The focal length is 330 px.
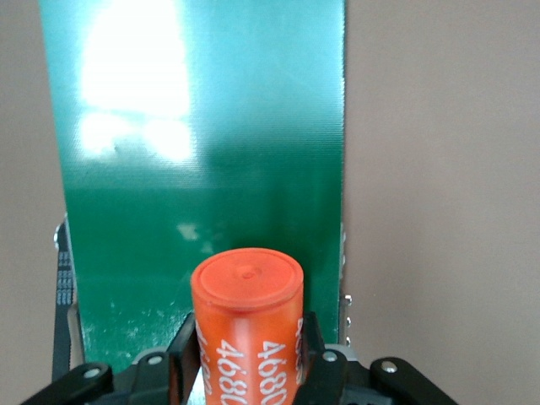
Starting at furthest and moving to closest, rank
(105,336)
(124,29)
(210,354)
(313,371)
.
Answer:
(105,336), (124,29), (210,354), (313,371)

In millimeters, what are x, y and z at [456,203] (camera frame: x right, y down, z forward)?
(144, -2, 254)

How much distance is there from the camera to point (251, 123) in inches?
6.64

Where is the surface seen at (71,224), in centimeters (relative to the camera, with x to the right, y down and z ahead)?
(-10.9, 1.0, 17.5)

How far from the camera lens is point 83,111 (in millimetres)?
165

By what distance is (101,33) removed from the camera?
0.159 m

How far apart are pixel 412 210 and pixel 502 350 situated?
0.495 ft

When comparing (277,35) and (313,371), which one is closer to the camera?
(313,371)

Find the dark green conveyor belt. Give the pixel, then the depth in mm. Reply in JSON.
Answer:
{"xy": [202, 169], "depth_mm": 172}

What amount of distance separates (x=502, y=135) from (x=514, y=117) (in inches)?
0.60

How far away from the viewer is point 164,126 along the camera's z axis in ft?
0.550

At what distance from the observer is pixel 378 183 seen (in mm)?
248

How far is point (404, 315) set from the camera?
26.8 centimetres

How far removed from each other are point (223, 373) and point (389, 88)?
0.214 m

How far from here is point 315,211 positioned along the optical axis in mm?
178

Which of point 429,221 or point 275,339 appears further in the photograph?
point 429,221

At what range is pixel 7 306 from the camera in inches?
10.07

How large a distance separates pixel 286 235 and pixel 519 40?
0.226 metres
